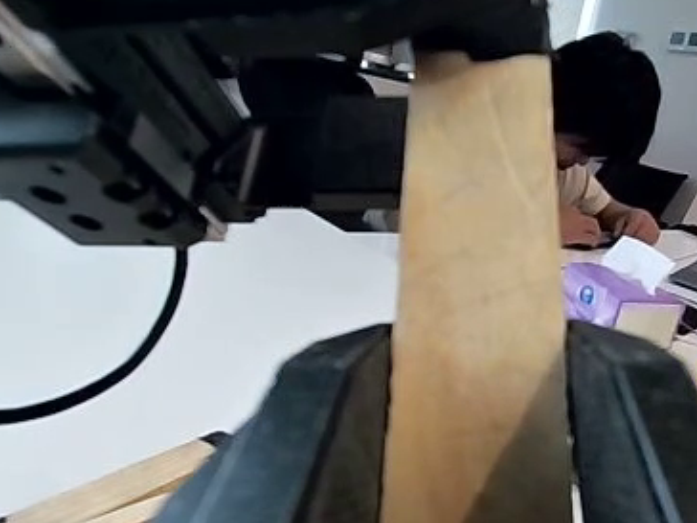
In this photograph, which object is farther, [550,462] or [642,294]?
[642,294]

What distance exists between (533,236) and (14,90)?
0.120 metres

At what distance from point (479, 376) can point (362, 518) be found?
0.027m

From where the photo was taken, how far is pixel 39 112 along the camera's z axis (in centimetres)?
14.6

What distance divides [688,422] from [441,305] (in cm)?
4.3

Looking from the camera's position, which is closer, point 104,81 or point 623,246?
point 104,81

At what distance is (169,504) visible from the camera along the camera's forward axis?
0.209 feet

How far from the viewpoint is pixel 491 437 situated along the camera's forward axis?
8.3 centimetres

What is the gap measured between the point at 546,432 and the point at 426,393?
0.76 inches

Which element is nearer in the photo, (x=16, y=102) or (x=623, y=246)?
(x=16, y=102)

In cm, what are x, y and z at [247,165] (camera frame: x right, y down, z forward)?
(-2.6, -2.5, 16.7)

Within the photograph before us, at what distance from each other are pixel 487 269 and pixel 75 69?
98mm

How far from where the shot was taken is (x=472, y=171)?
0.103 meters

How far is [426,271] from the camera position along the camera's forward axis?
96mm

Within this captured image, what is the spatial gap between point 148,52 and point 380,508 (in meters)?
0.115

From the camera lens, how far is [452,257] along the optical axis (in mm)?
96

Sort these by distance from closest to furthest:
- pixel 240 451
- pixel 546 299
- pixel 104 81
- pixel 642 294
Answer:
pixel 240 451
pixel 546 299
pixel 104 81
pixel 642 294

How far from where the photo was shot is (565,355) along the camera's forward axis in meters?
0.084

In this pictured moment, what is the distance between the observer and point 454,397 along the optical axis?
8.6 cm

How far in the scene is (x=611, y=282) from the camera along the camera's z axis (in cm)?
62.6

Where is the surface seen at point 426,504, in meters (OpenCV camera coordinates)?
(0.011, 0.035, 0.081)

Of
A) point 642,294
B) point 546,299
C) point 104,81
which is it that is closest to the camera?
point 546,299

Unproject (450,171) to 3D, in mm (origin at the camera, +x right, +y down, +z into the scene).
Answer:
(18, -16, 104)
